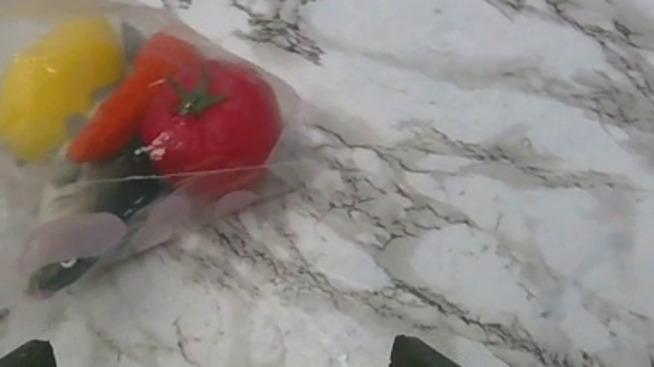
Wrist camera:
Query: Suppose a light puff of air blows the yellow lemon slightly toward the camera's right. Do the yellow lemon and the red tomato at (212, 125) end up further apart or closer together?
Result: Closer together.
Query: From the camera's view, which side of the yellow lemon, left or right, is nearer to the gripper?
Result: Right.
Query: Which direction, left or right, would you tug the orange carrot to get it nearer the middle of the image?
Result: Right.
